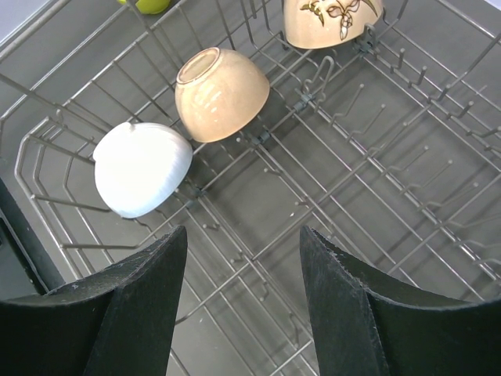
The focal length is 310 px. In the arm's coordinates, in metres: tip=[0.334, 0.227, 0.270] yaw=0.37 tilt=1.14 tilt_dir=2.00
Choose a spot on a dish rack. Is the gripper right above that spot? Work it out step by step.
Dish rack: at (371, 148)
Where the gripper would land: (273, 258)
Offset right in the picture ≈ 0.128 m
Offset up in the picture ≈ 0.135 m
Picture right, in the arm's axes = (cos(yaw), sin(yaw)) = (cos(0.37), sin(0.37)) = (0.932, 0.362)
Picture up, in the arm's axes = (-sin(yaw), cos(yaw)) = (-0.362, 0.932)
Move = offset right × picture right + offset up × picture up = 0.128 × (0.932, 0.362) + 0.135 × (-0.362, 0.932) = (0.070, 0.172) m
Goal = tip + move = (0.334, 0.227) + (0.070, 0.172) = (0.404, 0.399) m
Length of the move = √(0.070² + 0.172²) = 0.186 m
Lined up (within 0.02 m)? 0.186 ≥ 0.02, so no
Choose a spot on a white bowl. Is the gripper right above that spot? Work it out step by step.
White bowl: at (143, 158)
Where the gripper would land: (273, 258)
Offset right in the picture ≈ -0.123 m
Offset up in the picture ≈ 0.094 m
Picture right, in the arm's axes = (cos(yaw), sin(yaw)) = (cos(0.37), sin(0.37)) = (0.932, 0.362)
Picture up, in the arm's axes = (-sin(yaw), cos(yaw)) = (-0.362, 0.932)
Move = offset right × picture right + offset up × picture up = -0.123 × (0.932, 0.362) + 0.094 × (-0.362, 0.932) = (-0.149, 0.043) m
Goal = tip + move = (0.334, 0.227) + (-0.149, 0.043) = (0.185, 0.270) m
Length of the move = √((-0.149)² + 0.043²) = 0.155 m
Lined up (within 0.02 m)? 0.155 ≥ 0.02, so no
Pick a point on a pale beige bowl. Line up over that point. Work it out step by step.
Pale beige bowl: at (221, 88)
Where the gripper would land: (273, 258)
Offset right in the picture ≈ -0.043 m
Offset up in the picture ≈ 0.167 m
Picture right, in the arm's axes = (cos(yaw), sin(yaw)) = (cos(0.37), sin(0.37)) = (0.932, 0.362)
Picture up, in the arm's axes = (-sin(yaw), cos(yaw)) = (-0.362, 0.932)
Move = offset right × picture right + offset up × picture up = -0.043 × (0.932, 0.362) + 0.167 × (-0.362, 0.932) = (-0.101, 0.140) m
Goal = tip + move = (0.334, 0.227) + (-0.101, 0.140) = (0.233, 0.367) m
Length of the move = √((-0.101)² + 0.140²) = 0.173 m
Lined up already (within 0.02 m)? 0.173 ≥ 0.02, so no
